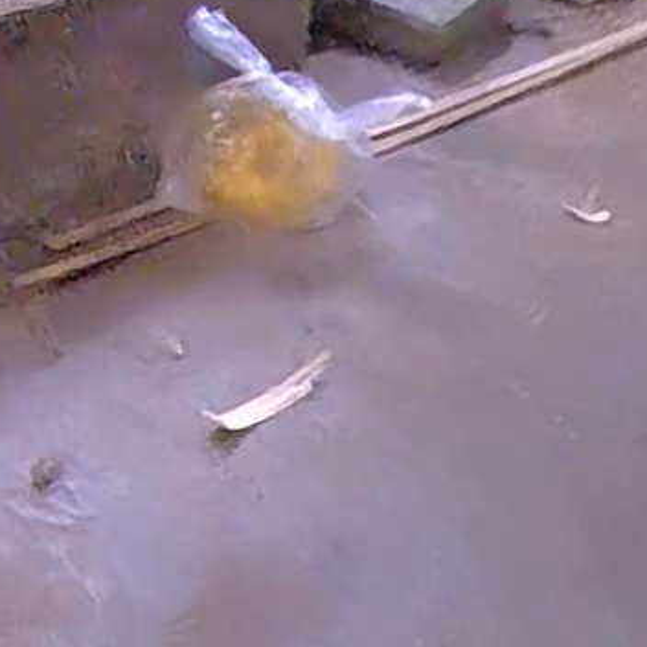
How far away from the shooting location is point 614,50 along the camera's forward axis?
3.892 ft

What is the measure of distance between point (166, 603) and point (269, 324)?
237 millimetres

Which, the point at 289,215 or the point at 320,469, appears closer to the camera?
the point at 320,469

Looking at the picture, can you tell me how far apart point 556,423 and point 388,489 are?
0.435 feet

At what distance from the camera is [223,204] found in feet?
2.868

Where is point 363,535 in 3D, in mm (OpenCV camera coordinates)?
(25, 135, 680)

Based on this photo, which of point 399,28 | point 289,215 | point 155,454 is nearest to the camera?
point 155,454

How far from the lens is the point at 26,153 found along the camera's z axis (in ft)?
2.692

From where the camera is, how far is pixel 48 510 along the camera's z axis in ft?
2.209

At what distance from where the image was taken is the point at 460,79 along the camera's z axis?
3.856ft

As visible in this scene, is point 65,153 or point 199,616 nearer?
point 199,616

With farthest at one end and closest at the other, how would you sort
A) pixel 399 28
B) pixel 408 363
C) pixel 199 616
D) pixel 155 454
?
1. pixel 399 28
2. pixel 408 363
3. pixel 155 454
4. pixel 199 616

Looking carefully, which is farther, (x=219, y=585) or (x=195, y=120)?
(x=195, y=120)

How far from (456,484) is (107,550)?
231 mm

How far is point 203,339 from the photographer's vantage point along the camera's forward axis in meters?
0.787

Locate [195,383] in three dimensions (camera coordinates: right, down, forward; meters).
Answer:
(-0.092, 0.042, 0.757)

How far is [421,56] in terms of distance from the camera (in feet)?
3.706

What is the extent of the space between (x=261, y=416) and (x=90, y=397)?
12.0 cm

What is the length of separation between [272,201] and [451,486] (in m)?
0.300

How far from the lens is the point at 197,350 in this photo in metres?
0.778

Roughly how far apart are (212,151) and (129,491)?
0.295 meters

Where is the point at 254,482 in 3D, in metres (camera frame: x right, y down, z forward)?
(-0.046, 0.106, 0.709)

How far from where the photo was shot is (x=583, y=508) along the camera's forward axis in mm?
691
